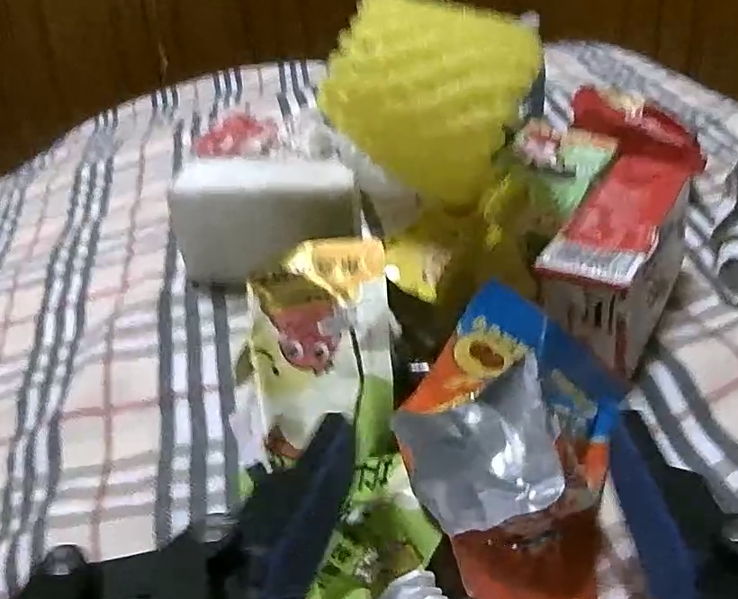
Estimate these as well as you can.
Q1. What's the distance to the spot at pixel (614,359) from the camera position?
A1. 16.6 centimeters

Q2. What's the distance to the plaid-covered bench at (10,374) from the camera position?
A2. 22.8 centimeters

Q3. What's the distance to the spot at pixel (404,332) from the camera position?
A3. 17.1 centimeters

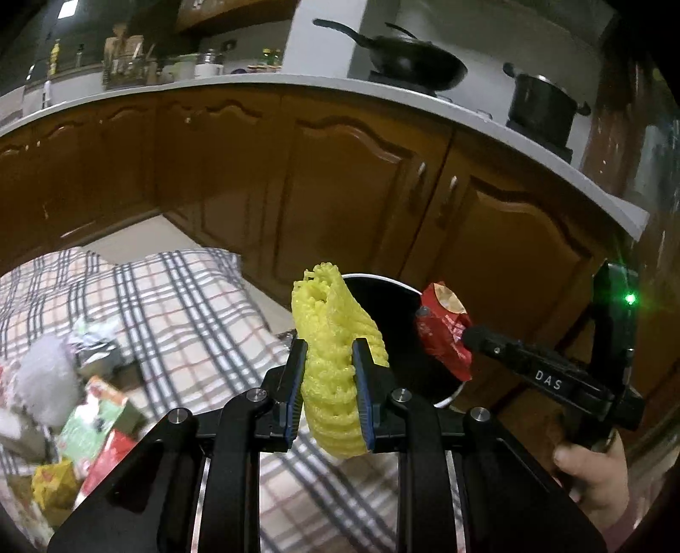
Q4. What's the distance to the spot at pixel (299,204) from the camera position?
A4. 70.6 centimeters

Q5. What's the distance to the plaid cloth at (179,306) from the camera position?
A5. 27.0 centimeters

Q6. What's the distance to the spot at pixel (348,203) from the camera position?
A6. 62.0 centimeters

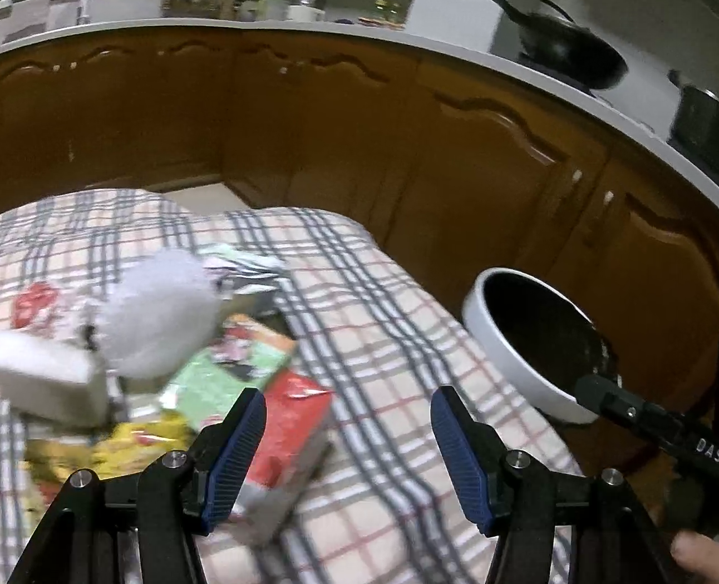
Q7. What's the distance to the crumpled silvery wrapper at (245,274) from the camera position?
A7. 21.7 centimeters

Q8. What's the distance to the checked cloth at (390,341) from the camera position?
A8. 27.3 centimeters

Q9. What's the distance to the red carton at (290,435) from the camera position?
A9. 14.9 centimeters

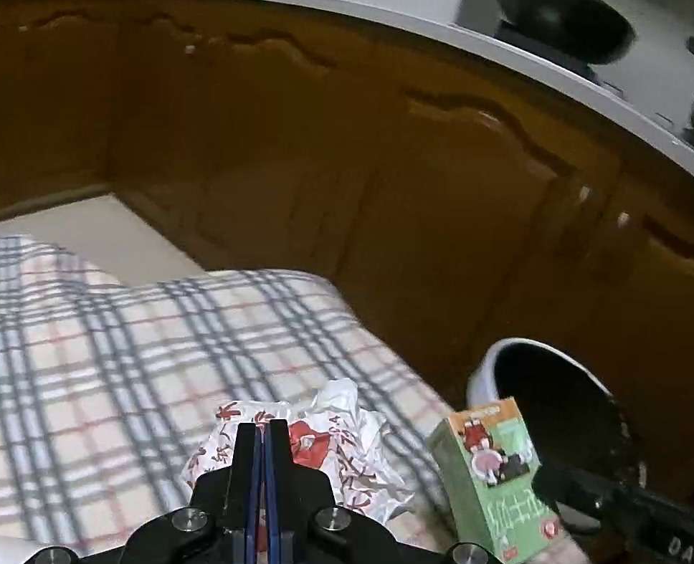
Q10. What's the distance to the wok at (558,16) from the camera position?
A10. 67.6 centimeters

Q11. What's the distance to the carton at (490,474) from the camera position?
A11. 19.3 centimeters

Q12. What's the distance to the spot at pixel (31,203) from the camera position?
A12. 115.0 centimeters

